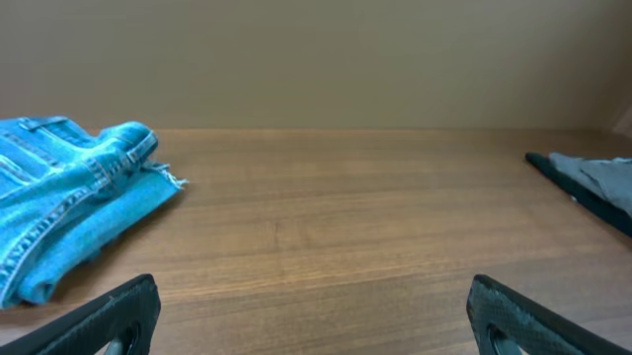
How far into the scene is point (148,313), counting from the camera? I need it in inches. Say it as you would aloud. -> Four inches.
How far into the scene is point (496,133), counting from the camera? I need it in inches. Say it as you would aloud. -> Twenty-nine inches.
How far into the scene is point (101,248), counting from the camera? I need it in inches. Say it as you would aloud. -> Thirteen inches.
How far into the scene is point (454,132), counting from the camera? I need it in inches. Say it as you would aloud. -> Twenty-eight inches.
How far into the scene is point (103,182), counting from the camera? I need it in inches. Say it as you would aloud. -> Thirteen inches.
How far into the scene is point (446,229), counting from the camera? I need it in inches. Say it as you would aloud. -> Sixteen inches.
